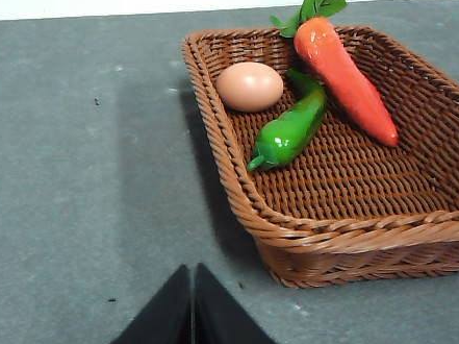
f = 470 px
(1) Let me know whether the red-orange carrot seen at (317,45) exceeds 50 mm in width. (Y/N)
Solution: N
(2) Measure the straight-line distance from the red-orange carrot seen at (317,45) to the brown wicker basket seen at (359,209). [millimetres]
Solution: 169 mm
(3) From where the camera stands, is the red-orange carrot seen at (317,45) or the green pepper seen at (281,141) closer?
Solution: the green pepper
